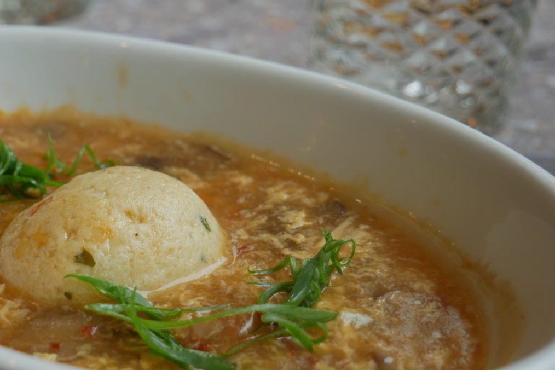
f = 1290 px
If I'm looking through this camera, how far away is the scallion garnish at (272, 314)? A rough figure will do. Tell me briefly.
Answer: 11 inches or so.
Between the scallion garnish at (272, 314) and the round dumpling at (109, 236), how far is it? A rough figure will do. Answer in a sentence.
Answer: I get 2 inches.
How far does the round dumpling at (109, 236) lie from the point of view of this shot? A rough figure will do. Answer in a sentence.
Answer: It's about 12 inches away.
